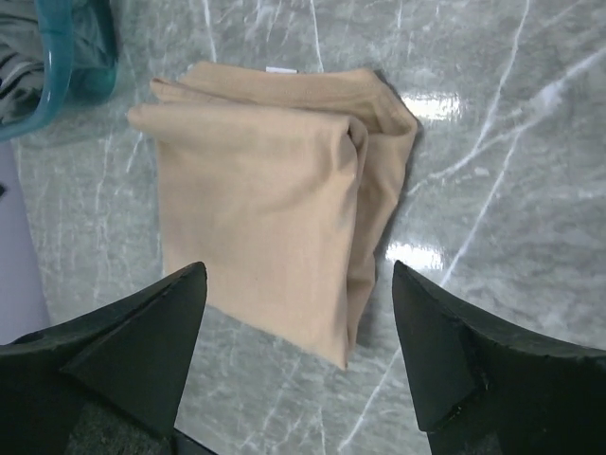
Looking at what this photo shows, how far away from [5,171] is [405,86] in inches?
26.91

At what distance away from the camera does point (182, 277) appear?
12.4 centimetres

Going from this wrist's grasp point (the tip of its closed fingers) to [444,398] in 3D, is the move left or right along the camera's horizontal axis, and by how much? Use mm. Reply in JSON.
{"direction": "right", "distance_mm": 37}

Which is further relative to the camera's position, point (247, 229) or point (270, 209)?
point (247, 229)

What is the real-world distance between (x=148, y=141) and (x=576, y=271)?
410 millimetres

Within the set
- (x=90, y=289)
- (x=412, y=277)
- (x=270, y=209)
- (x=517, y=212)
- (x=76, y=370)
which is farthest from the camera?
(x=90, y=289)

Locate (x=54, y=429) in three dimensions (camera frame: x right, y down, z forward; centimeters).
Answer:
(-4.5, 3.6, 6.5)

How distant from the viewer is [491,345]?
0.069m

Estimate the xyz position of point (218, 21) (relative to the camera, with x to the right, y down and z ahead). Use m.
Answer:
(-0.081, -0.180, 0.325)

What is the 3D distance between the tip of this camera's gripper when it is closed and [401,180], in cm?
14.6

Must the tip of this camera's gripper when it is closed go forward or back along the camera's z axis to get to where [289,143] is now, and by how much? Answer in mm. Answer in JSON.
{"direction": "forward", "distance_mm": 109}

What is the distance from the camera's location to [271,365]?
39.0 cm

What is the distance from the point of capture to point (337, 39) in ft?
0.892

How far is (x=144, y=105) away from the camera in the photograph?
1.050 ft

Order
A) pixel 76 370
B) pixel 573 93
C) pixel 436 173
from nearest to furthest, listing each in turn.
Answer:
1. pixel 76 370
2. pixel 573 93
3. pixel 436 173

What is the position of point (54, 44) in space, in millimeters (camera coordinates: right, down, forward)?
(-228, -162, 328)

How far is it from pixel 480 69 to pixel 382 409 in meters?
0.280

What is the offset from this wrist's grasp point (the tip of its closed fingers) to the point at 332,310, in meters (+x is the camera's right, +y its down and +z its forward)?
(0.022, 0.047, 0.139)

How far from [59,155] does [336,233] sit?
467mm

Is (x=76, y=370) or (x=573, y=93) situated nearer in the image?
(x=76, y=370)

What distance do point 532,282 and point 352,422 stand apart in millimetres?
212

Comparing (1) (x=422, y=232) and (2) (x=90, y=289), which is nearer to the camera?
(1) (x=422, y=232)

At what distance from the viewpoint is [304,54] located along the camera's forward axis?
11.36 inches

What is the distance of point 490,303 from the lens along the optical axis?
0.258 meters

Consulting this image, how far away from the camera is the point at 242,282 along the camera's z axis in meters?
0.359

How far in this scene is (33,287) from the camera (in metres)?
0.688

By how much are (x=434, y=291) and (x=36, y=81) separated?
0.506 metres
